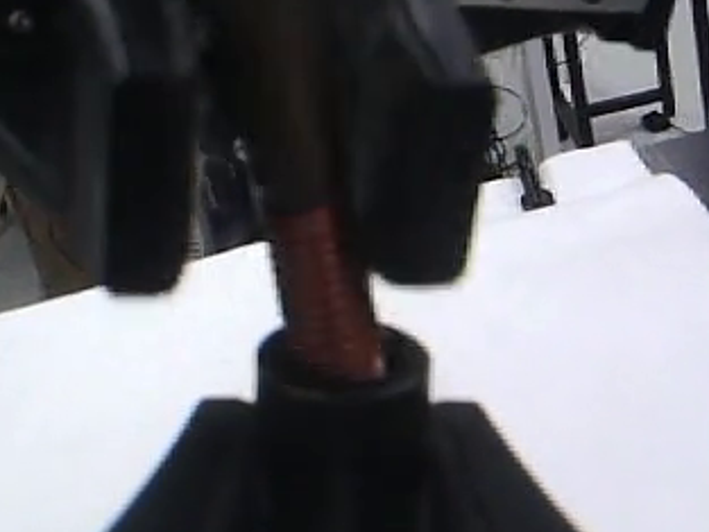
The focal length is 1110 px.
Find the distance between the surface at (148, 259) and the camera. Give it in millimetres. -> 94 mm
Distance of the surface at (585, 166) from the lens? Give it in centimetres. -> 77.5 cm
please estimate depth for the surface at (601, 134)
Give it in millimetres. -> 2547 mm
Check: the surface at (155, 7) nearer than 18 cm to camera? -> yes
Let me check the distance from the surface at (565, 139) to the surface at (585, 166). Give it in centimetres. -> 163.9 cm
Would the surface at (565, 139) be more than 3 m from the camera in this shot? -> no
